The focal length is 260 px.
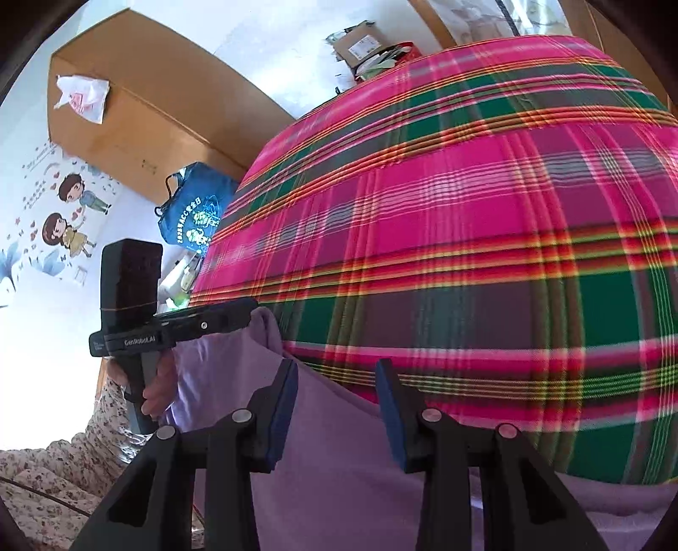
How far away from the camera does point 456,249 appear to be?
0.146 metres

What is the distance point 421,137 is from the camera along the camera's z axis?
0.671 feet

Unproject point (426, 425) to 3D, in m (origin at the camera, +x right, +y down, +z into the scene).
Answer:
(0.027, 0.040, 0.070)

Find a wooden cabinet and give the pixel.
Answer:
(148, 98)

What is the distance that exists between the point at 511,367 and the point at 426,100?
0.290 meters

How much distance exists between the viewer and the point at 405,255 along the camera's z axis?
169mm

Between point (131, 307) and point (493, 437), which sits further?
point (131, 307)

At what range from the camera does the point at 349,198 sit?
0.769 feet

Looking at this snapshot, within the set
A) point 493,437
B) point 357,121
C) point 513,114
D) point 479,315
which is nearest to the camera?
point 493,437

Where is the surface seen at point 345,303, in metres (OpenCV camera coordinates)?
(0.007, 0.005, 0.188)

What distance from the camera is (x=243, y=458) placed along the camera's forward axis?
2.37 inches

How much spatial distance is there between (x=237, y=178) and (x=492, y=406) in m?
1.209

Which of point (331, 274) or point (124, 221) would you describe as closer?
point (331, 274)

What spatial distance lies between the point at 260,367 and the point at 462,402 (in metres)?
0.163

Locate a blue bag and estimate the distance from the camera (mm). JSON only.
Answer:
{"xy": [195, 212], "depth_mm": 722}

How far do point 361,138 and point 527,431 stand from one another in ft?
1.047

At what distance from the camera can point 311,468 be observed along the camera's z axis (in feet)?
0.414

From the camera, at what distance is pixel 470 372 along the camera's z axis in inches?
4.53

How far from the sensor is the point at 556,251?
0.334 feet
